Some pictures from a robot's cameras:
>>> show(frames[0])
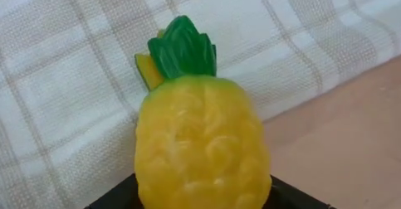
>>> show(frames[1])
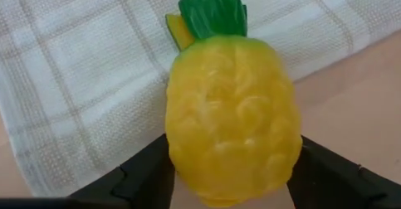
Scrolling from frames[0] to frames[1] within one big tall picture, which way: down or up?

Down

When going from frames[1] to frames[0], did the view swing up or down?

Up

